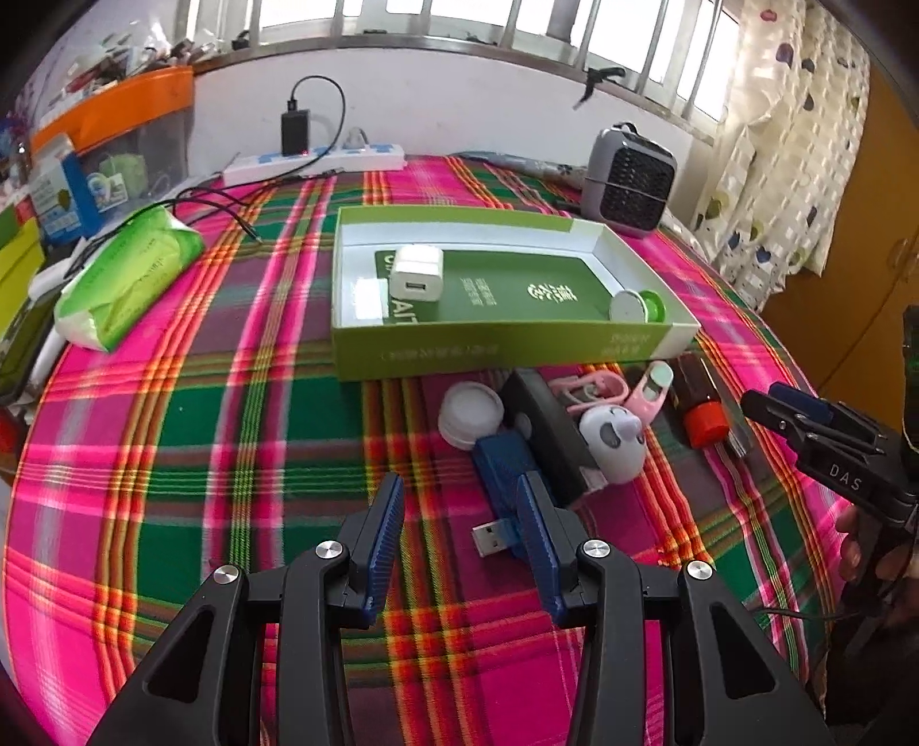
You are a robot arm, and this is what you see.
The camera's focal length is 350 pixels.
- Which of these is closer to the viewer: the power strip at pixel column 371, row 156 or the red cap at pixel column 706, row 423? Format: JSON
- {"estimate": "red cap"}
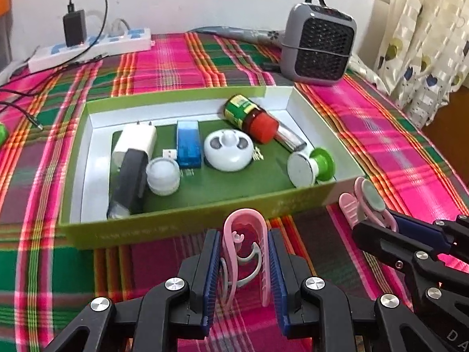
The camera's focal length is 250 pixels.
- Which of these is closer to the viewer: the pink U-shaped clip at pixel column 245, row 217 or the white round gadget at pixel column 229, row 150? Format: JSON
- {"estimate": "pink U-shaped clip"}
